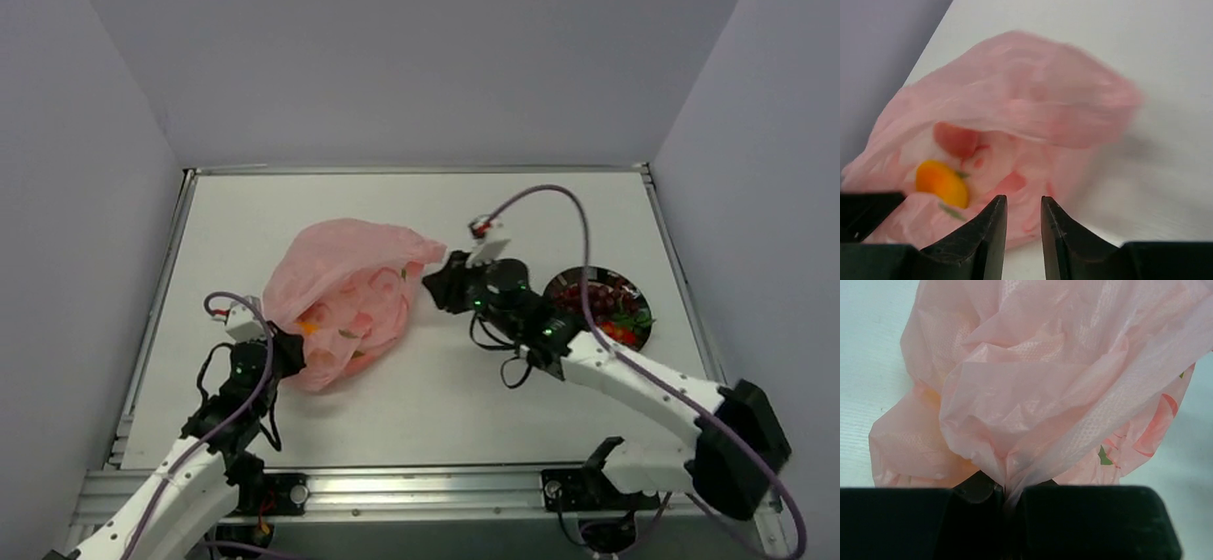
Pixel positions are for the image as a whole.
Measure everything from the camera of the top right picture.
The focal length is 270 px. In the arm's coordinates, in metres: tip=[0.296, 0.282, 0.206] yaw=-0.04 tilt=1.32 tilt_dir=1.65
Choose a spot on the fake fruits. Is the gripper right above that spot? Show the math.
Fake fruits: pixel (942, 183)
Where the gripper would land: (1098, 247)
Error right in the image: about -0.202 m
Error up in the image: about 0.094 m
Image right, in the arm's axes = (cos(yaw), sin(yaw)) = (cos(-0.04), sin(-0.04)) = (0.999, -0.040)
Image up, in the arm's axes = (-sin(yaw), cos(yaw)) = (0.040, 0.999)
Move = error right * image right + error up * image up = -0.202 * (0.999, -0.040) + 0.094 * (0.040, 0.999) = (-0.198, 0.102) m
New position = tip + move = (0.296, 0.282) + (-0.198, 0.102) = (0.098, 0.384) m
Length of the move = sqrt((-0.198)^2 + 0.102^2) = 0.223 m
Lined up (within 0.02 m)? 0.223 >= 0.02, so no
